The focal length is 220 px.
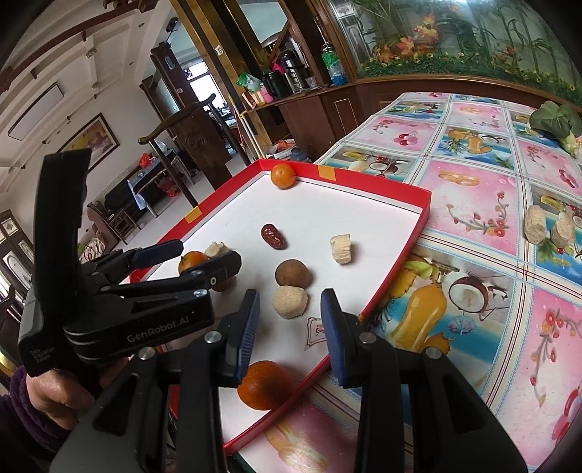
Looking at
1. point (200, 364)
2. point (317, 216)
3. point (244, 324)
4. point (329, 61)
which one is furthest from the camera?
point (329, 61)

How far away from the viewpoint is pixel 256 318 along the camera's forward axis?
0.10 m

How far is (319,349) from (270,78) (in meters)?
1.70

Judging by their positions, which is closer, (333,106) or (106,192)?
(333,106)

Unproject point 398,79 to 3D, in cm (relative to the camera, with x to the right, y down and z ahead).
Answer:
(59.6, -87.1, 87.1)

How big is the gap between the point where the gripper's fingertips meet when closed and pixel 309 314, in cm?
3.4

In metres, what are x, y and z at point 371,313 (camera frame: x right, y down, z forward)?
(0.058, 0.051, 0.143)

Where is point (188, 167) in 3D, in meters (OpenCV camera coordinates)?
(-1.789, -1.293, 3.602)

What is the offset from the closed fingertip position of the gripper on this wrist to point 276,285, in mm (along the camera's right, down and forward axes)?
(-11, 2, 55)

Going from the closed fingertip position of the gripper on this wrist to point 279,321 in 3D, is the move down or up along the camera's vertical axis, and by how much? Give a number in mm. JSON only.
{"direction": "down", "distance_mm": 24}

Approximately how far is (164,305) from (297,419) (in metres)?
0.10

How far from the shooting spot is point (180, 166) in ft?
11.07

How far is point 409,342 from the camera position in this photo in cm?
11.7

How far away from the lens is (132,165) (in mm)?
3568

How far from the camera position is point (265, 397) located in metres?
0.10

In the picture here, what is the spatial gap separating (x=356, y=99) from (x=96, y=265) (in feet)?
4.93

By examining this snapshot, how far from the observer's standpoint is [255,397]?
4.00 inches

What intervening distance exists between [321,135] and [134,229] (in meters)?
3.35

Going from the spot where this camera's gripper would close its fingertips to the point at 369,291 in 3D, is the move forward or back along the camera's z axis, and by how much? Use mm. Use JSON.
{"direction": "forward", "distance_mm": 22}

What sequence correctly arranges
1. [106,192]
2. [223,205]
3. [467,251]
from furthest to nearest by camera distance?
1. [106,192]
2. [223,205]
3. [467,251]

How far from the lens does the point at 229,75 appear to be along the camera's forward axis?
1565mm

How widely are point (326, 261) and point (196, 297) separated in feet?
0.38

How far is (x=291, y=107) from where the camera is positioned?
139.5 centimetres

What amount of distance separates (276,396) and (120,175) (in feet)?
16.36

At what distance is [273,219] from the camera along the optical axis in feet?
0.82

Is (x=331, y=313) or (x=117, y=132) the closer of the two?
(x=331, y=313)

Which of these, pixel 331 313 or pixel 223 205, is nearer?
pixel 331 313
